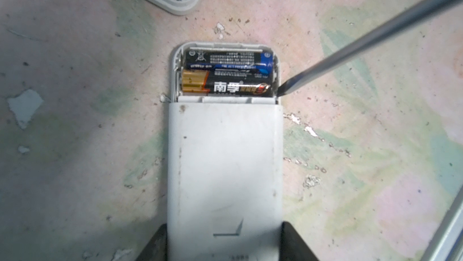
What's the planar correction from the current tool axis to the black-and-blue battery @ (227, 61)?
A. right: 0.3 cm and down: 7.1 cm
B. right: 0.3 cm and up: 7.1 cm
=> B
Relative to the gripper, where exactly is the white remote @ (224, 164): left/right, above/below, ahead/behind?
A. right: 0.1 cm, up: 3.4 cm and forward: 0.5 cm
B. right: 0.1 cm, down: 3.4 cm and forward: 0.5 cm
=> A
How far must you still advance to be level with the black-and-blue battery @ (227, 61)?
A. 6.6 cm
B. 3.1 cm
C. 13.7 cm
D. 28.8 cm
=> B
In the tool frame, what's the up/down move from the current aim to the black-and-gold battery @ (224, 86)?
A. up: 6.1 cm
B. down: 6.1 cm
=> A
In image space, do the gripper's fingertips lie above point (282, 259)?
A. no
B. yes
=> B
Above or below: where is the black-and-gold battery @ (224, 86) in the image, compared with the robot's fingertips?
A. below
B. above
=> B
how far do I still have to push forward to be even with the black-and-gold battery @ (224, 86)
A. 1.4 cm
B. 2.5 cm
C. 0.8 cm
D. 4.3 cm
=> B
